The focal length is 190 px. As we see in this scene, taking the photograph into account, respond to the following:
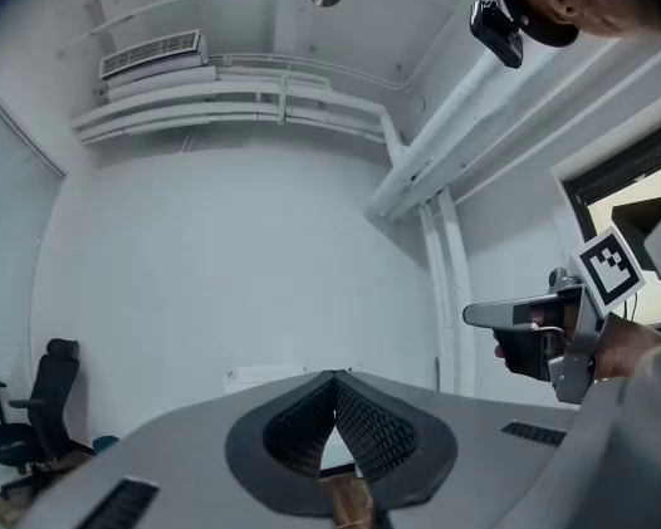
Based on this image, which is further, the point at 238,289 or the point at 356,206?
the point at 356,206

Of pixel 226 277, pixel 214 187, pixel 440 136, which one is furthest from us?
pixel 214 187

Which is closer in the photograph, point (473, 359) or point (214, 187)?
point (473, 359)

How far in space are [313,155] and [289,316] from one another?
1.445m

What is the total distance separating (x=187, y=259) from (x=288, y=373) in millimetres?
1016

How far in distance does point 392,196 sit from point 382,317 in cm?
89.2

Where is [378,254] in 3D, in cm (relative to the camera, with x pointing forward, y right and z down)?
(149.8, 38.8, -8.3)

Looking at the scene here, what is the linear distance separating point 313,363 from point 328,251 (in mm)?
791

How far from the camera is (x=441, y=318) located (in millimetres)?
1104

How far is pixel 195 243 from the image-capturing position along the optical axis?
1181 millimetres

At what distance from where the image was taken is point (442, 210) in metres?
1.136

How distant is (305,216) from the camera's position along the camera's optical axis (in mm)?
1441

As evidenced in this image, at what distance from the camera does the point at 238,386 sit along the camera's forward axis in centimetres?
63.4

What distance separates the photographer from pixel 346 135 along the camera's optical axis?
73.27 inches

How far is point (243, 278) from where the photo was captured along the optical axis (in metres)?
1.195

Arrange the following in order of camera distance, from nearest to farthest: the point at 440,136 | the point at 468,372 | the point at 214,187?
the point at 440,136
the point at 468,372
the point at 214,187

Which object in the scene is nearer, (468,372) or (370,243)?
(468,372)

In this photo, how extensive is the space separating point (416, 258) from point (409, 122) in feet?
4.330

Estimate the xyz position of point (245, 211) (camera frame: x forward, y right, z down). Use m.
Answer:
(1.337, -0.632, -0.400)

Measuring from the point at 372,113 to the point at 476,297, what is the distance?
164.7 centimetres

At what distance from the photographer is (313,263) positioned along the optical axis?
134.4 centimetres

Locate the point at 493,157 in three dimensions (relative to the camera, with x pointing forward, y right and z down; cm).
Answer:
(93.7, 106.3, -72.4)

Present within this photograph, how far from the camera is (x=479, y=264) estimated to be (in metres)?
1.096
